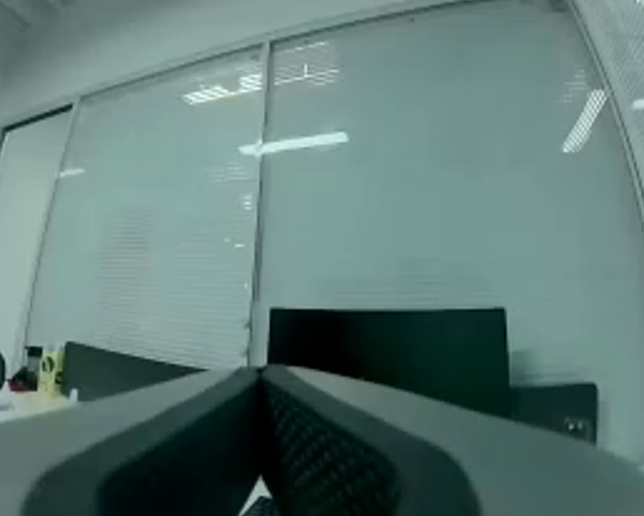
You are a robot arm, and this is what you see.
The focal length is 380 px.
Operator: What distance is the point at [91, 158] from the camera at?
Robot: about 168 cm
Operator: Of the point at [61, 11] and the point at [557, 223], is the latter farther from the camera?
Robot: no
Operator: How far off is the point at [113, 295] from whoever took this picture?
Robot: about 148 cm
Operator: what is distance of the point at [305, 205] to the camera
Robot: about 129 cm
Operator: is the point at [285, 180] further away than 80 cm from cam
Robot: yes
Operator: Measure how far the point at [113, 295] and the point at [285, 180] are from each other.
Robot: about 90 cm
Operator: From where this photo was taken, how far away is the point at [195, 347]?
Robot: about 132 cm
